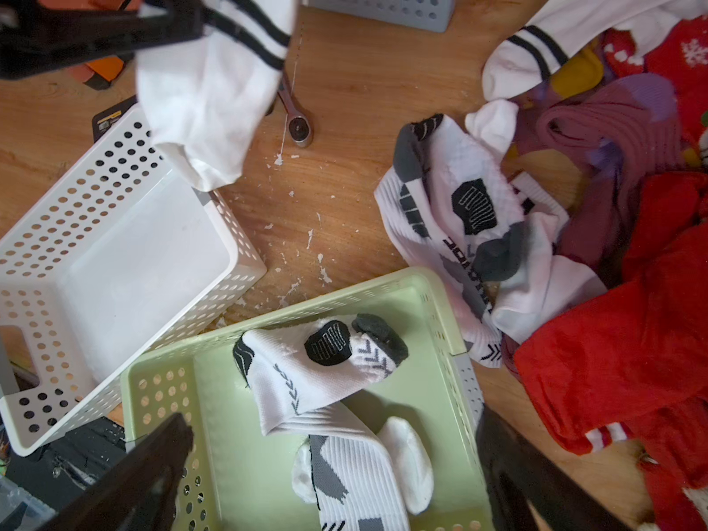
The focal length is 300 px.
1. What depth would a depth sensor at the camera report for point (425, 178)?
around 29.4 centimeters
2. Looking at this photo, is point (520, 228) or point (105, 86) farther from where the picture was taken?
point (105, 86)
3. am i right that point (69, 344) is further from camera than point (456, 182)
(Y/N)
Y
